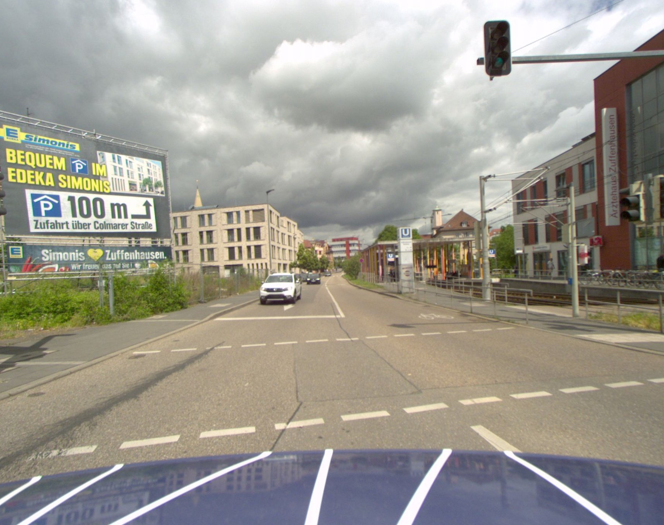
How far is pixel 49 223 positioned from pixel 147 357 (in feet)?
31.8

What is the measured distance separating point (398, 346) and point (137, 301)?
390 inches

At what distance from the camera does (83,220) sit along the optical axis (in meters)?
14.0

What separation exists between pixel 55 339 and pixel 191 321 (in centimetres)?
369

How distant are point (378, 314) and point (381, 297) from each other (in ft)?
28.0

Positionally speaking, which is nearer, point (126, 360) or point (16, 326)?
point (126, 360)

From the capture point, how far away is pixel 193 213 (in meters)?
67.9

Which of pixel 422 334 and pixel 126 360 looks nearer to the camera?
pixel 126 360

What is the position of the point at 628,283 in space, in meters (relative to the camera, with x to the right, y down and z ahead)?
(16.94, 1.23, 20.16)

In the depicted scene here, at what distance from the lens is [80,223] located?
45.6ft

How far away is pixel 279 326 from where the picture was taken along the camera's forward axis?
1075 cm

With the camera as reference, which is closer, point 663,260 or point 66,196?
point 66,196

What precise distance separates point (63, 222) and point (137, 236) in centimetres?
272

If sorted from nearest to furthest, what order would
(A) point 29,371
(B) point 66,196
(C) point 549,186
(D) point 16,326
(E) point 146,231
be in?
(A) point 29,371 → (D) point 16,326 → (B) point 66,196 → (E) point 146,231 → (C) point 549,186

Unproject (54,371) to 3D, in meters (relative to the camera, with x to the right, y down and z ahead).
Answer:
(-4.93, 1.93, 6.08)

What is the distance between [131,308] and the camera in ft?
39.6

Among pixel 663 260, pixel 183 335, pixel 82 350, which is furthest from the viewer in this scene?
pixel 663 260

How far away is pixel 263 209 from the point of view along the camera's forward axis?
6525 centimetres

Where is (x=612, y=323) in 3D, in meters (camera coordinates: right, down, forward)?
(7.55, 1.65, 9.44)

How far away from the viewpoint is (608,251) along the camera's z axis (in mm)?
28166

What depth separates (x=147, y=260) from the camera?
626 inches

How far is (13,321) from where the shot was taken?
10.7 meters

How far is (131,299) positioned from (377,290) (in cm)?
1772
